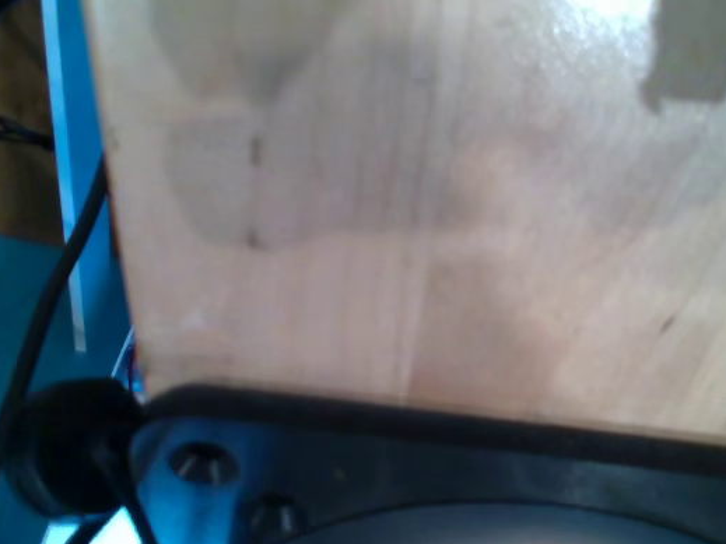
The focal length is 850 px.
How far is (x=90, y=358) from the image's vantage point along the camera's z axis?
1.107 metres

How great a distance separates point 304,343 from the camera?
0.128 m

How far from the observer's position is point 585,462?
5.20 inches

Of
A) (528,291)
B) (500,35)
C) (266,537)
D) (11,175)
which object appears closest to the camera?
(500,35)

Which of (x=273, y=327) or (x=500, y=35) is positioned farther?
(x=273, y=327)

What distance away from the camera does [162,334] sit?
0.128 metres

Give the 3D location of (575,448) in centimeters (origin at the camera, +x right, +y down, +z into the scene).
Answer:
(3.3, 2.8, 13.3)

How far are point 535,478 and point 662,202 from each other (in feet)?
0.168

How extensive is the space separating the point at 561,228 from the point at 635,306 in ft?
0.059

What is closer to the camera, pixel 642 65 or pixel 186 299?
pixel 642 65

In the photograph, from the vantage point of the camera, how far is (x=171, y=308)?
12.5cm

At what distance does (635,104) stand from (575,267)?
0.082 feet

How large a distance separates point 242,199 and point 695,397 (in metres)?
0.074

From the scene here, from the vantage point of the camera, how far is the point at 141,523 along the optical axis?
0.147 metres

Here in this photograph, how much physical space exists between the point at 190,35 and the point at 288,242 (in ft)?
0.100

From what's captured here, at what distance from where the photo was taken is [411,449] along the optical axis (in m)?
0.133

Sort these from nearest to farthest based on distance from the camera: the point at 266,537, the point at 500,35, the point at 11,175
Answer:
the point at 500,35 → the point at 266,537 → the point at 11,175

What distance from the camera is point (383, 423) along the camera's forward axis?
133 millimetres

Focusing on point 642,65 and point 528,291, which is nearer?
point 642,65

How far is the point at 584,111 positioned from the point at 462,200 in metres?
0.019

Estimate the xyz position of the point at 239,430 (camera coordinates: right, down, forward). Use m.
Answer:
(-0.019, 0.024, 0.132)

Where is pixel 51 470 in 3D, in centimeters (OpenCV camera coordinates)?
(-5.2, 3.3, 14.3)

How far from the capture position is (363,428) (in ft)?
0.432
